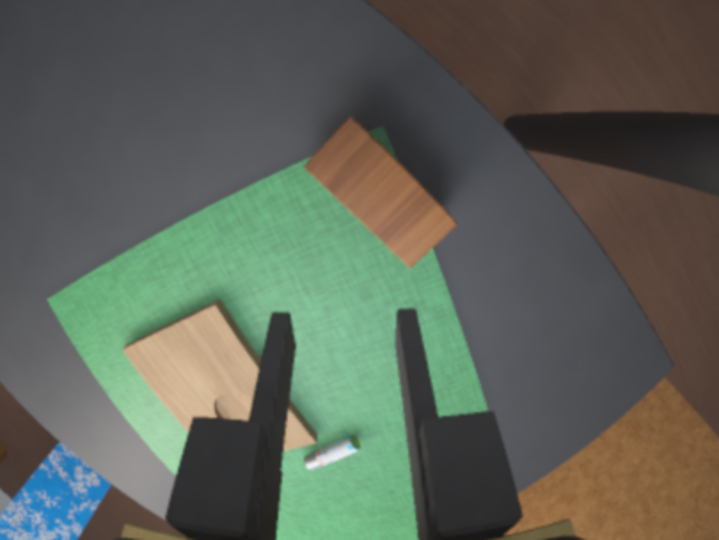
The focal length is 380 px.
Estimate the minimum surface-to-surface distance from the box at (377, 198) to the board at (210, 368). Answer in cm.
11
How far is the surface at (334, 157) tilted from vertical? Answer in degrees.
90
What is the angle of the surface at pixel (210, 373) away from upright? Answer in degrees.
90
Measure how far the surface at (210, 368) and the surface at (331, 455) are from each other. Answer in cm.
12
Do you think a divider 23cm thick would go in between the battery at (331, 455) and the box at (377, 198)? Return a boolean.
False
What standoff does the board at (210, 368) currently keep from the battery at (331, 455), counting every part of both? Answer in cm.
1
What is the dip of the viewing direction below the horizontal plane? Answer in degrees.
68
